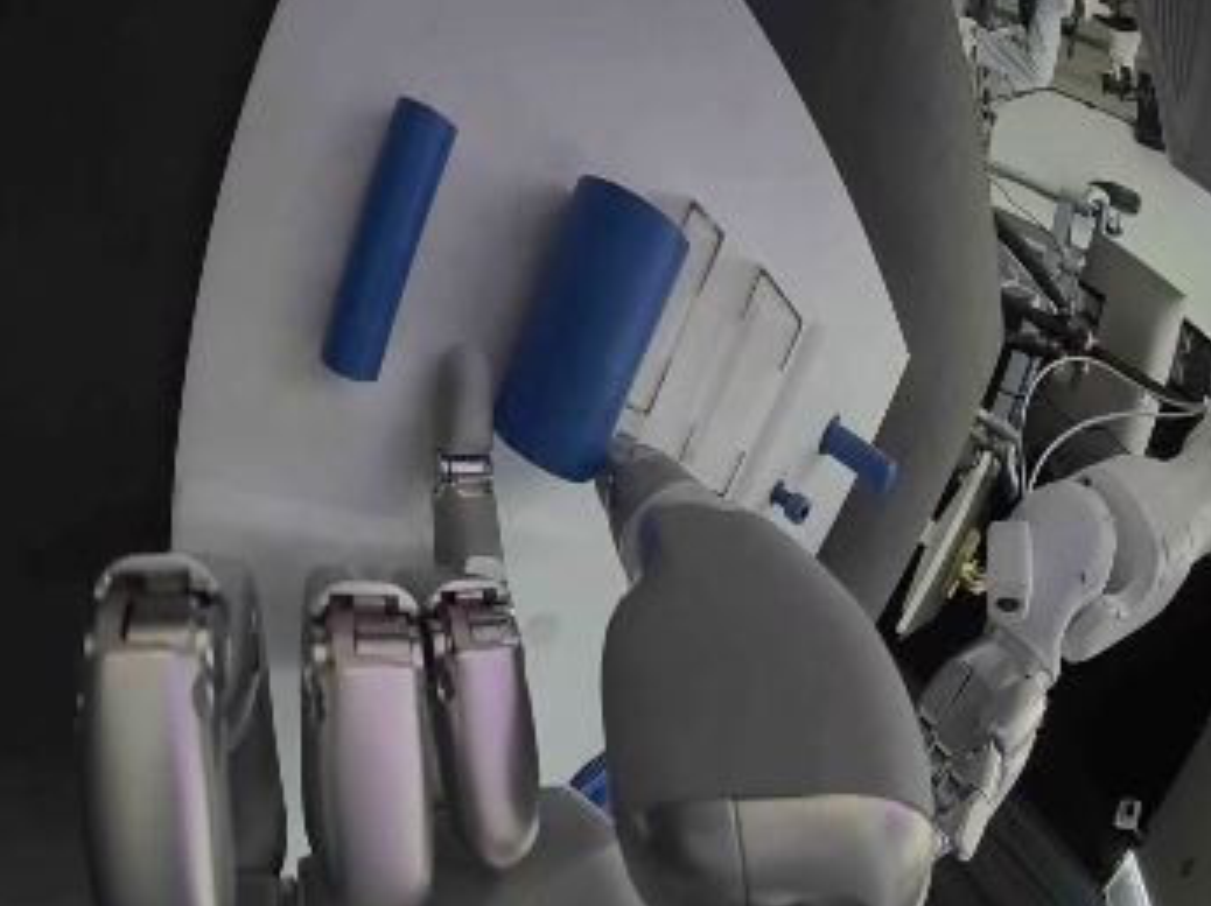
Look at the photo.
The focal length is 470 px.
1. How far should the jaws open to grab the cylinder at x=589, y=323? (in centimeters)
Roughly 3.1 cm
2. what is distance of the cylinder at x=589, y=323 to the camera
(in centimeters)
Roughly 11.1 cm
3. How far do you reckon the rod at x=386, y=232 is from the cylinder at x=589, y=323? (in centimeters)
Roughly 5.1 cm
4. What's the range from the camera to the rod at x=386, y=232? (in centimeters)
Roughly 8.9 cm
